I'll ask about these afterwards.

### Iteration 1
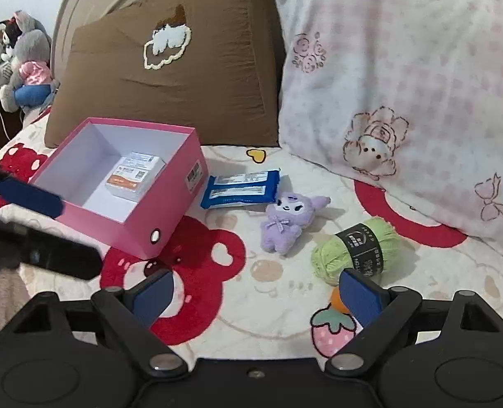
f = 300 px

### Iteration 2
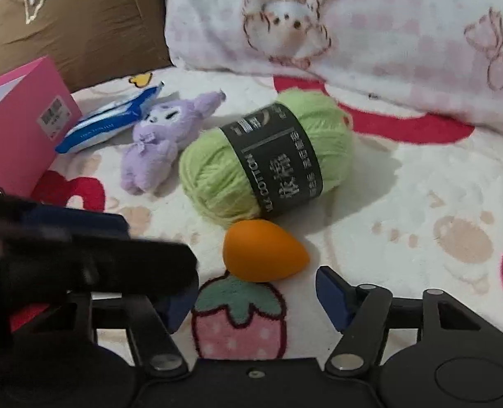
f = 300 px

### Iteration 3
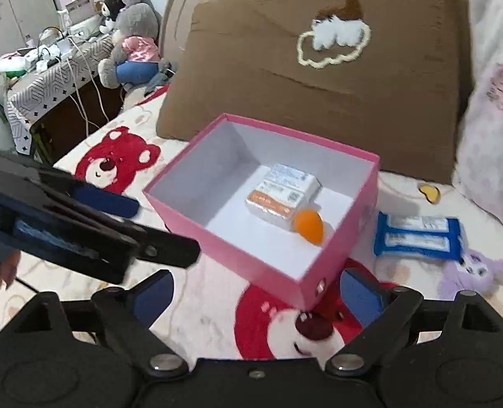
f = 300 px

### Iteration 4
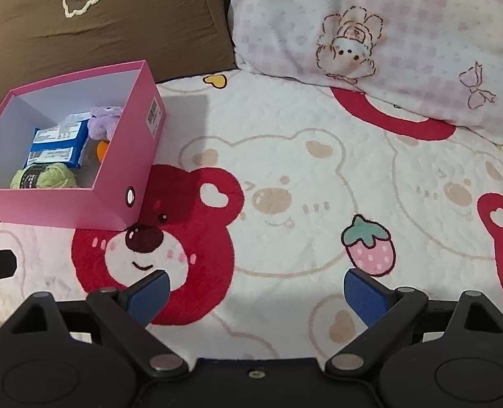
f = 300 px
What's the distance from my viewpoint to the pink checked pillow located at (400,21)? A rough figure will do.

13 inches

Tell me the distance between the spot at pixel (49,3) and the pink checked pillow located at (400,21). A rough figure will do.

23 inches

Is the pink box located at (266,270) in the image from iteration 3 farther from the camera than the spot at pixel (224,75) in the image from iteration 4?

No

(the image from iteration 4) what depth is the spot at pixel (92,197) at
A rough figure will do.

11 inches

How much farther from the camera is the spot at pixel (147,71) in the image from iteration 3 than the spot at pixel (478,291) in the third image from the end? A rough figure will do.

35 inches

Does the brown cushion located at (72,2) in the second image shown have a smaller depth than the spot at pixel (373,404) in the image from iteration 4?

No

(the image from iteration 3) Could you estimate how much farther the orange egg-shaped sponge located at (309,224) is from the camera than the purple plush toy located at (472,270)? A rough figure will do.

4 inches

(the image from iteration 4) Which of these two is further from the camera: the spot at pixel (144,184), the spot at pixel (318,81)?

The spot at pixel (318,81)

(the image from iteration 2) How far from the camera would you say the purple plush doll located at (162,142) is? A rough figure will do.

10 inches

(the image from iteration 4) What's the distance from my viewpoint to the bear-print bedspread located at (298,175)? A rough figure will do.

15 inches

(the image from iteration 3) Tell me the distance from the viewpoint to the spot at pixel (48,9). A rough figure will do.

65 inches

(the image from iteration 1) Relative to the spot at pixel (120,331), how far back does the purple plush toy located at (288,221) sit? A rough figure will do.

15 inches

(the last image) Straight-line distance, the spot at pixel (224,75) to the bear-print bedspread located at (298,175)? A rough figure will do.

8 inches

